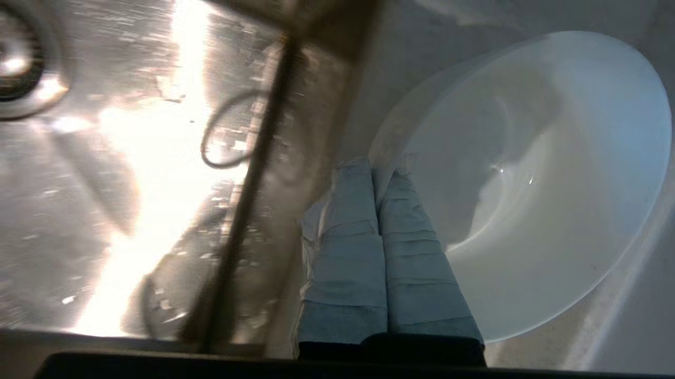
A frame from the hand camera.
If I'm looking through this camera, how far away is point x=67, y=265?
The camera is separated from point x=67, y=265 by 330mm.

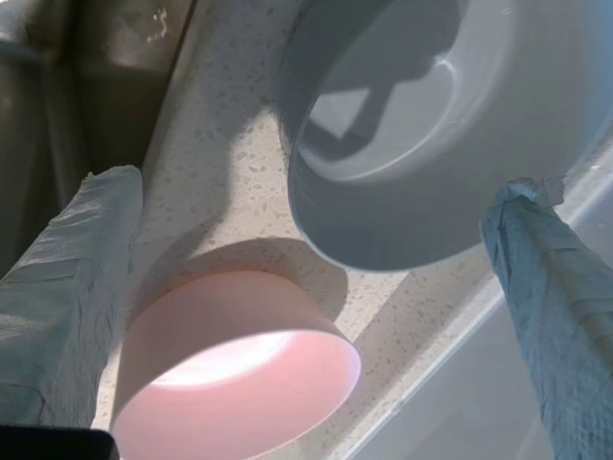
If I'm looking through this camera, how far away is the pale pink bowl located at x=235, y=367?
The camera is separated from the pale pink bowl located at x=235, y=367 by 295mm.

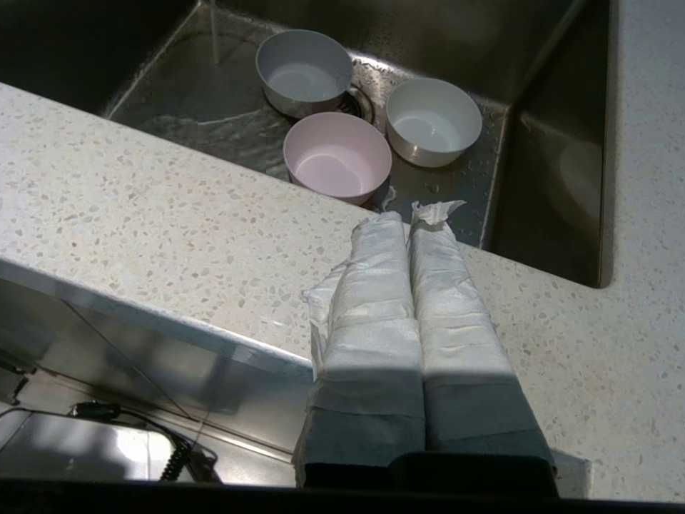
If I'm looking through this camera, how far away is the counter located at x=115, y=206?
The camera is separated from the counter located at x=115, y=206 by 249mm.

